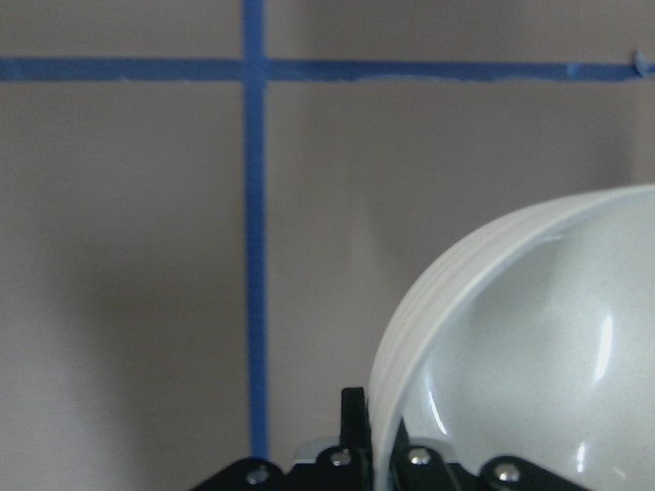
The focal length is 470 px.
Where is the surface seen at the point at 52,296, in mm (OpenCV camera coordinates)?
(-130, 23, 222)

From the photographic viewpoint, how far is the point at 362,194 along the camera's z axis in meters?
0.243

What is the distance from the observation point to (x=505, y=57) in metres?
0.244

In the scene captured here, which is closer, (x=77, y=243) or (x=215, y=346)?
(x=77, y=243)

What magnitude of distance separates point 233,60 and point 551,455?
0.705ft

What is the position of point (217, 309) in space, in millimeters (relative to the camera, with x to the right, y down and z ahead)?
(-57, 31, 240)

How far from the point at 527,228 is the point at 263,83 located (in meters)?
0.147

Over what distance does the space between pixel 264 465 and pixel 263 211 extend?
145 mm

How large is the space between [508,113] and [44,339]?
0.258m

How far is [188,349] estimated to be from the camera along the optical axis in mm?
241

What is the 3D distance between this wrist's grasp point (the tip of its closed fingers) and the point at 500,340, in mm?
66

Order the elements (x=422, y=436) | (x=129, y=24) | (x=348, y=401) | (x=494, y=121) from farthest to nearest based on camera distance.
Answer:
(x=494, y=121) → (x=129, y=24) → (x=422, y=436) → (x=348, y=401)

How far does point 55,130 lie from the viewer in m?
0.207

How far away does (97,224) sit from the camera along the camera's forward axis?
0.721ft

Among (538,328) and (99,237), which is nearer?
(538,328)

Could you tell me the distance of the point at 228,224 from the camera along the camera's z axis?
23.2cm

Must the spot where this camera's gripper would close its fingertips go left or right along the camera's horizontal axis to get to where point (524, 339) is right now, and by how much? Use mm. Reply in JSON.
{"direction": "right", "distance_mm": 65}

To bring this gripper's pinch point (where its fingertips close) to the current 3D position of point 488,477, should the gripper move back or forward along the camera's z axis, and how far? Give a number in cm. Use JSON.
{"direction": "back", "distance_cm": 5.6}

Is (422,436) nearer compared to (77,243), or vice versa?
(422,436)

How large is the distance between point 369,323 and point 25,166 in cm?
18.2

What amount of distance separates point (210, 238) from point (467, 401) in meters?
0.138

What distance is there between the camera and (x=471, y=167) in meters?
0.253

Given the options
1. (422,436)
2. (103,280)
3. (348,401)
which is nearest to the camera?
(348,401)

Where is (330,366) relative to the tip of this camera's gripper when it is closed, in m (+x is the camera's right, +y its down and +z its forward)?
(-0.013, 0.008, 0.100)

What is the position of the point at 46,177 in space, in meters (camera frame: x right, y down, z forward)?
(-0.126, -0.031, 0.211)

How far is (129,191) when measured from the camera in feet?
0.720

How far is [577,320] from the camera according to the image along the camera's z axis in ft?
0.610
